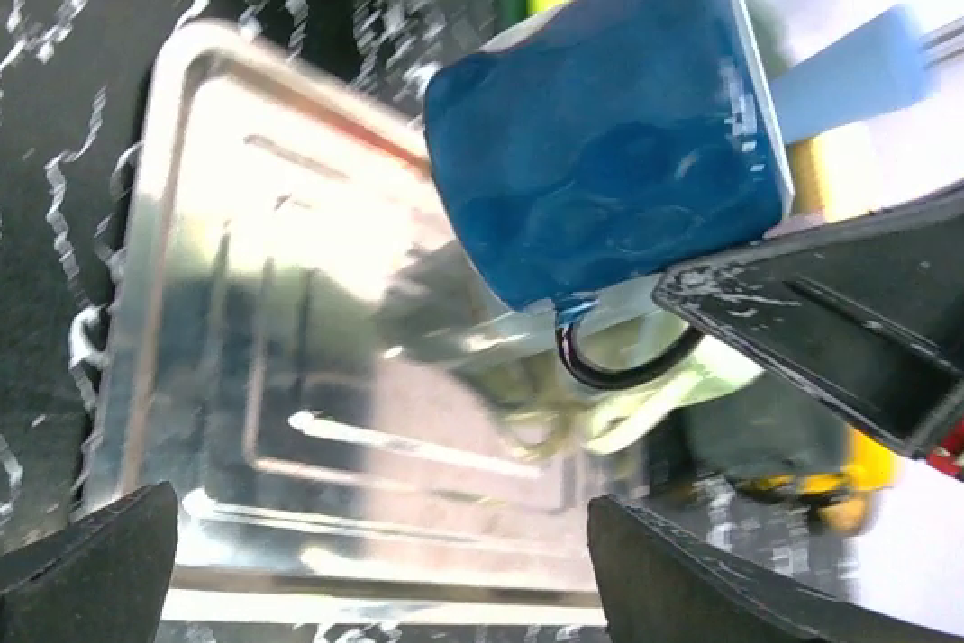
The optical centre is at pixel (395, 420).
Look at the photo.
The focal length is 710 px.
Determine where the dark blue mug lies with respect to the gripper's fingertips, reporting x, y, z in inches with camera axes x right, y down, z forward.
Answer: (2.4, -3.7, 1.7)
